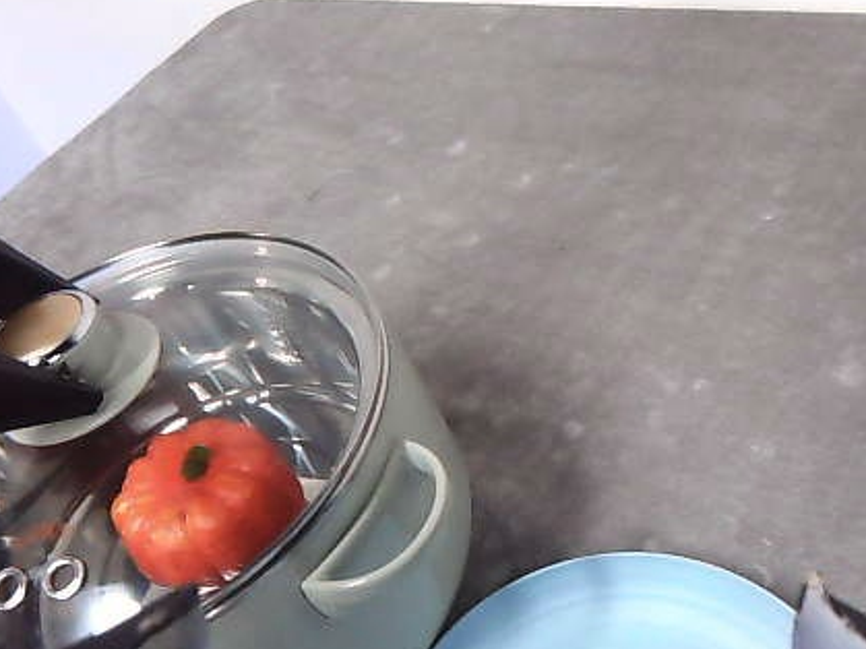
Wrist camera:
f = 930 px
Estimate how much forward motion is left before the fingertips draw level with the steamer.
A) 8.8cm
B) 4.1cm
C) 18.8cm
C)
Along the approach vector, what's the offset from the TCP to the orange-red pumpkin?
A) 5.5cm
B) 24.6cm
C) 14.9cm
D) 9.0cm
B)
how much left or right till im lined up with the steamer
A) right: 5.9cm
B) left: 5.9cm
B)
In which lateral direction, left or right, does the orange-red pumpkin sit relative to the gripper?
A) left
B) right
A)
